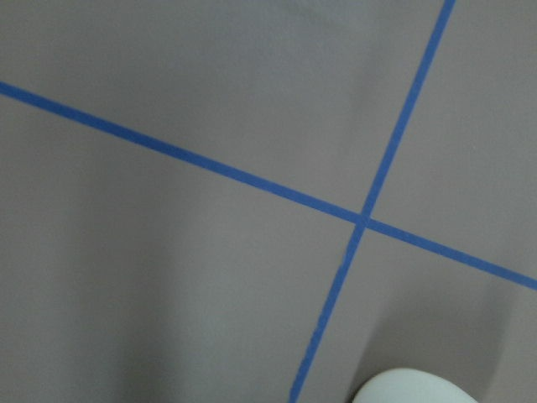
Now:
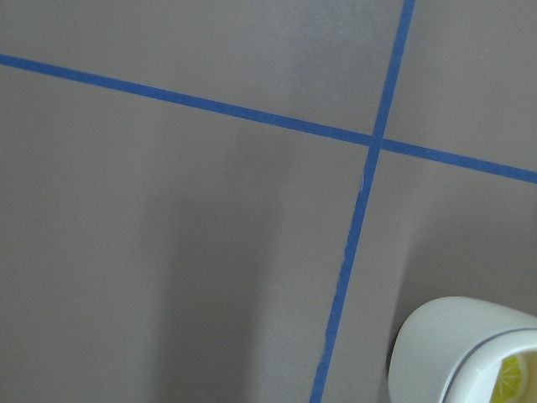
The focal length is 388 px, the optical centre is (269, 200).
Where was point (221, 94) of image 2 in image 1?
[217, 150]
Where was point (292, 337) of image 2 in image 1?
[258, 394]
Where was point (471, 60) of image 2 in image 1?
[459, 155]
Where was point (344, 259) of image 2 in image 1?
[316, 326]
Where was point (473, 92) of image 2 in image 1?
[456, 186]
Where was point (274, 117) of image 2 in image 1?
[269, 182]
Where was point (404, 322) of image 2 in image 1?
[361, 388]
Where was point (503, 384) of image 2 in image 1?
out of view
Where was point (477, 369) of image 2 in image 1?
out of view
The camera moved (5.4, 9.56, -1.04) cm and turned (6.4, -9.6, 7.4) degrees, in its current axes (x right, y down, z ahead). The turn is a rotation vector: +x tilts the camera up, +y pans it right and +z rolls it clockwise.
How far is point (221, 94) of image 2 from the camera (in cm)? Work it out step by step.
In image 1: (217, 150)
Lens distortion: small
Without the rotation = (217, 150) rotated by (-6.4, 9.6, -7.4) degrees = (279, 197)
Disparity in y = 197 - 94 = 103 px
Pixels from centre = 197 - 200 = -3 px
Depth = (focal length × move down - pixels from centre × move ahead) / disparity = (388 × 9.56 - (-3) × (-1.04)) / 103 = (3709.28 - 3.12) / 103 = 3706.16 / 103 = 36.0 cm
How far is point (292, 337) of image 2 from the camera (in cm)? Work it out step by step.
In image 1: (258, 394)
Lens distortion: small
Without the rotation = (258, 394) rotated by (-6.4, 9.6, -7.4) degrees = (355, 451)
Disparity in y = 451 - 337 = 114 px
Pixels from centre = 451 - 200 = 251 px
Depth = (focal length × move down - pixels from centre × move ahead) / disparity = (388 × 9.56 - 251 × (-1.04)) / 114 = (3709.28 - (-261.04)) / 114 = 3970.32 / 114 = 34.8 cm
